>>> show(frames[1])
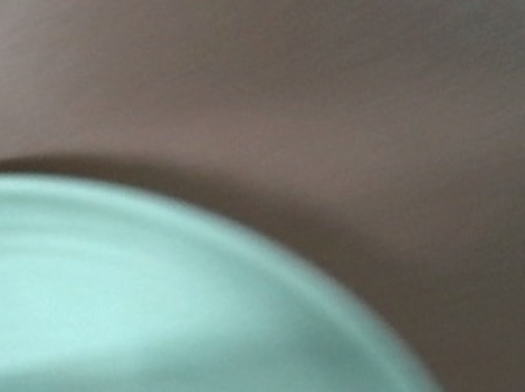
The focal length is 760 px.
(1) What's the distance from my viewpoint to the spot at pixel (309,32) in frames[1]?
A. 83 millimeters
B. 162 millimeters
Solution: B. 162 millimeters
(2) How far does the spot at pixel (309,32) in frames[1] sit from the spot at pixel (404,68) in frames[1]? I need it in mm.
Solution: 22 millimeters
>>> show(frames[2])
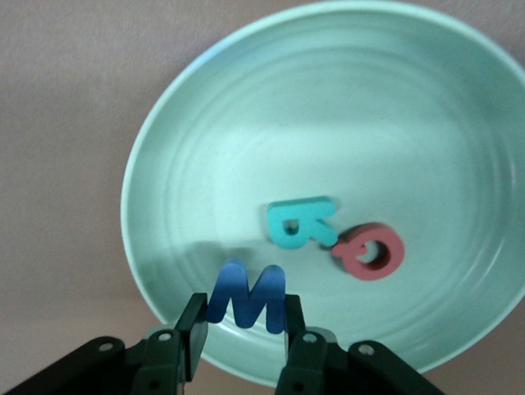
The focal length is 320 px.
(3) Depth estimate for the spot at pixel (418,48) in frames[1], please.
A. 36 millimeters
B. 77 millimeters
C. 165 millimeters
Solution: C. 165 millimeters
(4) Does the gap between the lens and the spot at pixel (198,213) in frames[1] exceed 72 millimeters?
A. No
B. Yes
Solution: B. Yes
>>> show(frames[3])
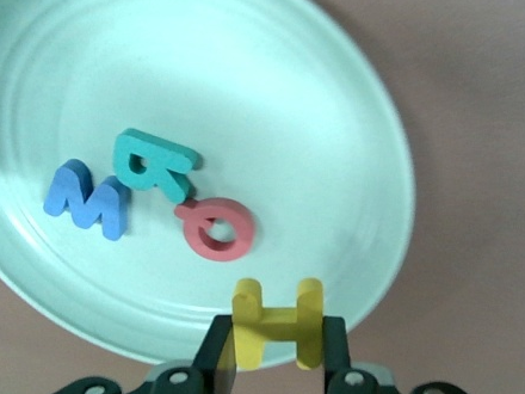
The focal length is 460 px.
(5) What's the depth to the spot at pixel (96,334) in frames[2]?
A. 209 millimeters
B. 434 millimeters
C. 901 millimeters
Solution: A. 209 millimeters
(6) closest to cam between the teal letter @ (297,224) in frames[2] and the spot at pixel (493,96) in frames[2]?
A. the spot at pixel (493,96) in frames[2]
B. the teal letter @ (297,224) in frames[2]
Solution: A. the spot at pixel (493,96) in frames[2]
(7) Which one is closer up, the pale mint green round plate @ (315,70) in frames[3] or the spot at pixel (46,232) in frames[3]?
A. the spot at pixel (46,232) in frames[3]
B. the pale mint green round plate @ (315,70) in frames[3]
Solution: B. the pale mint green round plate @ (315,70) in frames[3]
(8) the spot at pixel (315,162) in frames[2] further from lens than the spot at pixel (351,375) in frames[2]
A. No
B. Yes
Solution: B. Yes
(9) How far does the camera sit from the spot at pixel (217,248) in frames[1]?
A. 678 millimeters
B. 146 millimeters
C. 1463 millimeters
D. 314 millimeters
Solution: B. 146 millimeters
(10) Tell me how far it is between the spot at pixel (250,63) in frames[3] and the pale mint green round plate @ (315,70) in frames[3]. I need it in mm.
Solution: 27 millimeters
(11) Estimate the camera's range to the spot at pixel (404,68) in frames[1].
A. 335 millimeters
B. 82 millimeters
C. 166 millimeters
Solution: C. 166 millimeters
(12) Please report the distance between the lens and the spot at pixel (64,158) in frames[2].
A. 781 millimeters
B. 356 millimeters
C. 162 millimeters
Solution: C. 162 millimeters
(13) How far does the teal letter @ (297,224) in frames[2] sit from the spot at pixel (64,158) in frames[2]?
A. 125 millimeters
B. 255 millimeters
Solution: A. 125 millimeters
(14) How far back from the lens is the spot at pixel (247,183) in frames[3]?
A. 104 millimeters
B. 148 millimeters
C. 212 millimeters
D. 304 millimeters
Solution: C. 212 millimeters
